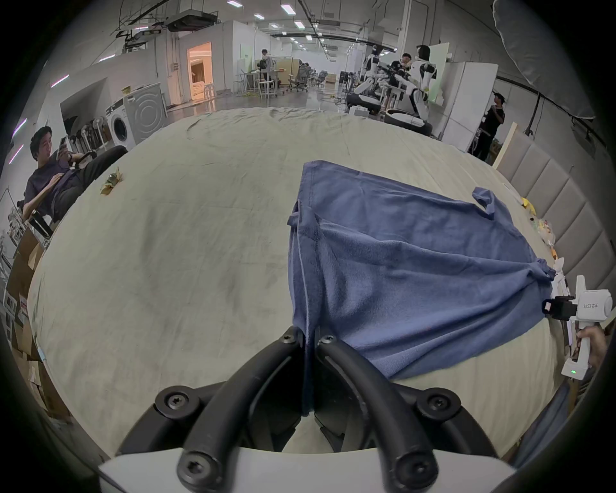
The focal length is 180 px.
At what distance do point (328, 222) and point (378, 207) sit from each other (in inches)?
3.54

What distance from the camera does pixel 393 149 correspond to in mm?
444

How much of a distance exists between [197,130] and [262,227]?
577mm

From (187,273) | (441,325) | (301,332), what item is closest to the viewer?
(301,332)

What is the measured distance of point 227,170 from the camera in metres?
0.30

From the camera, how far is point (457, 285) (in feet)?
0.57

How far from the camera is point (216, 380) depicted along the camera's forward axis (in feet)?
0.38

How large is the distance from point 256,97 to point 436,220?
536.2 cm

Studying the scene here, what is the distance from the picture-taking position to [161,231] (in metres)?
0.20

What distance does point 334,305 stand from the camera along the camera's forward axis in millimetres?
147

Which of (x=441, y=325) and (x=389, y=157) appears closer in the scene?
(x=441, y=325)

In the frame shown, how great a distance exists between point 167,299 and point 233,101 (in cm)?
533.9

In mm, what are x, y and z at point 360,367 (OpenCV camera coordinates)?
(22, 50, 63)

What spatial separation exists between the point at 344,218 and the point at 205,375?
22.9 cm

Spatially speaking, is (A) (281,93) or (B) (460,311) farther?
(A) (281,93)

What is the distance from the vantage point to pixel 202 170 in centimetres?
30.0

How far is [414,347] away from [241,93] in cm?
639.5

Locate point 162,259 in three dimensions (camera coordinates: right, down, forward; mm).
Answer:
(-179, 14, 178)

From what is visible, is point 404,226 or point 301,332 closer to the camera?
point 301,332

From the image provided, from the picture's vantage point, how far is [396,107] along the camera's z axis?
2.60 m

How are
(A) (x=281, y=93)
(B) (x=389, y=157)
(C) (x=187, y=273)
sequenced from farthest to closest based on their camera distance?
(A) (x=281, y=93), (B) (x=389, y=157), (C) (x=187, y=273)

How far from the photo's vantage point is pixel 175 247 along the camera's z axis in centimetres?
19.0

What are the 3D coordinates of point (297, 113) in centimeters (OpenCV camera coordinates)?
(-4.4, -53.5, 60.5)
